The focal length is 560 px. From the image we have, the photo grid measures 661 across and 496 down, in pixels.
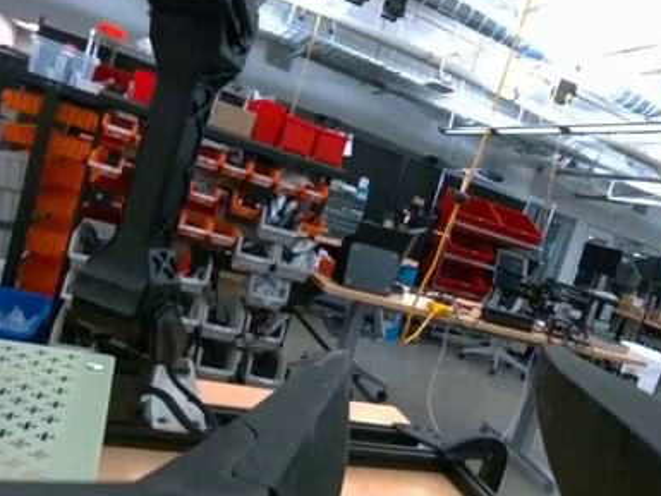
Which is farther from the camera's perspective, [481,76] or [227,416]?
[481,76]

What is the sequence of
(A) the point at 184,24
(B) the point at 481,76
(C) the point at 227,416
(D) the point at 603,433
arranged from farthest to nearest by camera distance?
(B) the point at 481,76 → (C) the point at 227,416 → (A) the point at 184,24 → (D) the point at 603,433

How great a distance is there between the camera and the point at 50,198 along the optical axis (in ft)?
7.551

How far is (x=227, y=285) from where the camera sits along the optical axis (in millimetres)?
2110

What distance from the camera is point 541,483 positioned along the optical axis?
265.3 centimetres

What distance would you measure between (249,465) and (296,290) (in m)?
2.252

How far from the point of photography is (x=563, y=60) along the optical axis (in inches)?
178.39

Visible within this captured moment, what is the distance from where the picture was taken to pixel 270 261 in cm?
208.6

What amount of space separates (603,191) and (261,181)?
160.00 inches

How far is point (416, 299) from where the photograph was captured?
7.892 ft

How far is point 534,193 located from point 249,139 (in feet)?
12.385

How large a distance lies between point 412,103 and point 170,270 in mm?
4702

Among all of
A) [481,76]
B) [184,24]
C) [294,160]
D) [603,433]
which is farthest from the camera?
[481,76]

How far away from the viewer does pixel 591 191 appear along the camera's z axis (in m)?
5.024

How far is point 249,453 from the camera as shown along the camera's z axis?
0.064 meters

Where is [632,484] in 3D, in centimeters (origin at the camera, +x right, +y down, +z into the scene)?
(3.9, 3.0, 6.5)

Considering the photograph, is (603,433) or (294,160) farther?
(294,160)

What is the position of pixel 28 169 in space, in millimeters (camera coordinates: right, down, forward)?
(-1151, -300, 2250)

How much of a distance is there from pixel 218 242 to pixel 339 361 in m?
1.980

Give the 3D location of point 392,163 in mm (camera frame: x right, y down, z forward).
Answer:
(533, -705, 4665)

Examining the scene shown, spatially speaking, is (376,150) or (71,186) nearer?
(71,186)

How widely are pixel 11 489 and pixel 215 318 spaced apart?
7.144 ft

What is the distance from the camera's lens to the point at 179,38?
0.487 meters
